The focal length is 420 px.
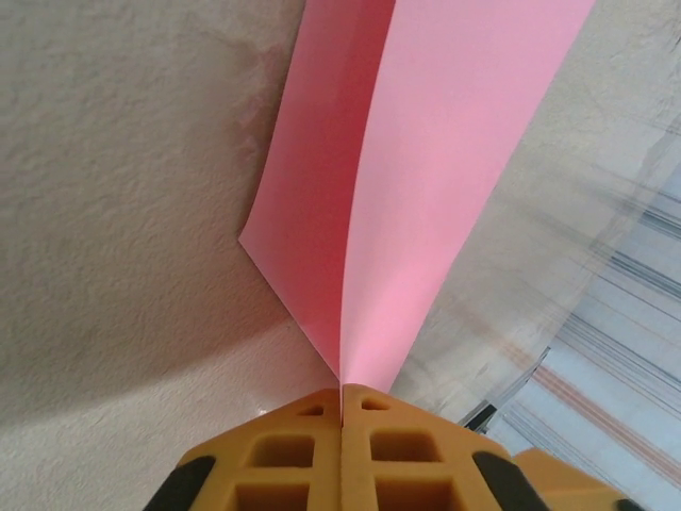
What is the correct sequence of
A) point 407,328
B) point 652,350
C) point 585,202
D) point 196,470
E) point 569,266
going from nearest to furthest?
point 196,470
point 407,328
point 585,202
point 569,266
point 652,350

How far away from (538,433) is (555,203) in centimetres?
64.1

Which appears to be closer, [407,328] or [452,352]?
[407,328]

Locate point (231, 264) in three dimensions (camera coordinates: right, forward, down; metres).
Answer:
(-0.021, 0.082, 0.002)

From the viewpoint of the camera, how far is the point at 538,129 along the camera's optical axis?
149mm

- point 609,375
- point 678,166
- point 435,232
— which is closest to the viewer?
point 435,232

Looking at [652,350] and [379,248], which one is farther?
[652,350]

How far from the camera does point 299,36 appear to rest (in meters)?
0.06

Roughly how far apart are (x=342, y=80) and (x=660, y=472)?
78.9 cm

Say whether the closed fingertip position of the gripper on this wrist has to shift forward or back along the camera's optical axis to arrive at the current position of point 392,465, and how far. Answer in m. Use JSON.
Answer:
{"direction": "back", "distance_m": 0.034}

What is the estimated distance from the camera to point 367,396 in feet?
0.28

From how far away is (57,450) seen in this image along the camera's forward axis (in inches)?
3.05

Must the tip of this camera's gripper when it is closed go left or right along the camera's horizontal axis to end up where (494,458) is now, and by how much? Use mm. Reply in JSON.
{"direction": "right", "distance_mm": 23}

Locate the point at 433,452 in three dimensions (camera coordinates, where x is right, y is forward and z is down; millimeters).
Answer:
(16, 67, 32)

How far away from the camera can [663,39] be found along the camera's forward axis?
0.19m

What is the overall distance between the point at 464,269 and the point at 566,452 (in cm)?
68.6

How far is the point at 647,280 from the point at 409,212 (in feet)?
2.04

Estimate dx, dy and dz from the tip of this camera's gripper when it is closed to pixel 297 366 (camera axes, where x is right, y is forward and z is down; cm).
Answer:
(-1.2, 2.9, 0.0)

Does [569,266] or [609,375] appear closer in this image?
[569,266]

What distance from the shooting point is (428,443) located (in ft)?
0.23

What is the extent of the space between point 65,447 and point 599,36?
0.19 metres

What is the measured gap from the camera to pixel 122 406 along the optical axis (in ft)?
0.27

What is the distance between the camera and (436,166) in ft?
0.36

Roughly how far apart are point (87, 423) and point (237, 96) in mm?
67

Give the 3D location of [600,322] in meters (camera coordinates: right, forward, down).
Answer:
(0.400, 0.621, 0.104)

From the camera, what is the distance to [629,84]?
0.19 m

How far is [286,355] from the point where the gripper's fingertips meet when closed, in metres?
0.03
